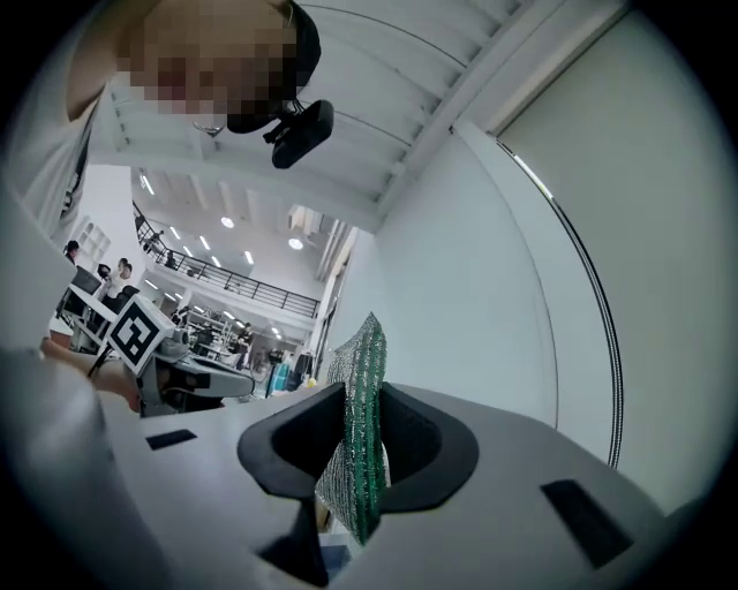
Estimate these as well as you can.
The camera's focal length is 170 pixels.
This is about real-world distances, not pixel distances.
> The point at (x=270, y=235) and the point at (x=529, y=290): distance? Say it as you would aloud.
Six hundred seven centimetres.
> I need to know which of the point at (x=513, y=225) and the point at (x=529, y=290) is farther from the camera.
The point at (x=513, y=225).
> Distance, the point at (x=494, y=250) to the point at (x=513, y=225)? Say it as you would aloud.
Nine centimetres.
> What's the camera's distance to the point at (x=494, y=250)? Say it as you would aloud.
Forty-three centimetres.
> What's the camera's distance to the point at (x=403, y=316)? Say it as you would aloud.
Eighty centimetres.
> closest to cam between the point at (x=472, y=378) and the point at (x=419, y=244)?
The point at (x=472, y=378).
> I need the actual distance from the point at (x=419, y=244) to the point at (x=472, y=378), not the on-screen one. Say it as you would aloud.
Sixty-seven centimetres.
